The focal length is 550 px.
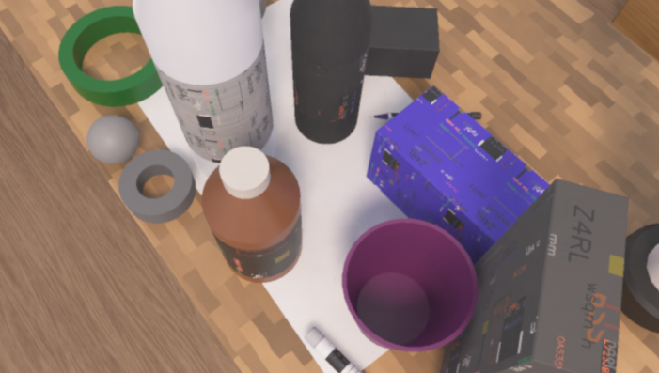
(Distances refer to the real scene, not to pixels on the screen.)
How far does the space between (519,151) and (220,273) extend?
29.2cm

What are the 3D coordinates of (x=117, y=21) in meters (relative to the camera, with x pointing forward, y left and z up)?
(0.537, 0.208, 0.163)

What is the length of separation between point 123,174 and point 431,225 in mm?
263

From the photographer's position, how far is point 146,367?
1.27 m

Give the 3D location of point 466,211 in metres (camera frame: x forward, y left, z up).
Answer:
(0.394, -0.098, -0.018)

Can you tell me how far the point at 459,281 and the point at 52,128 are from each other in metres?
1.46

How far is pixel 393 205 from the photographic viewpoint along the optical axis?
19.00 inches

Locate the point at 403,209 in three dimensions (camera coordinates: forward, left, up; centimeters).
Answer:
(47.2, -6.4, -1.9)

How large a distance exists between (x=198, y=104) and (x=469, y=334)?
23.8 centimetres

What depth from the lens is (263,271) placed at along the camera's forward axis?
0.42 metres

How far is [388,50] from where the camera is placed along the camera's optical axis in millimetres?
503

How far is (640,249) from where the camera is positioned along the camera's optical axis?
1.430 ft

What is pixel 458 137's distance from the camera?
420 mm

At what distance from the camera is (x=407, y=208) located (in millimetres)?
465

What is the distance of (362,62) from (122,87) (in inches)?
8.96

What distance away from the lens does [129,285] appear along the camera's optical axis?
1.36m

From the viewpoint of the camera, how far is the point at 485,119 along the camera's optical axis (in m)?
0.52

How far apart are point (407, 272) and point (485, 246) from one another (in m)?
0.07
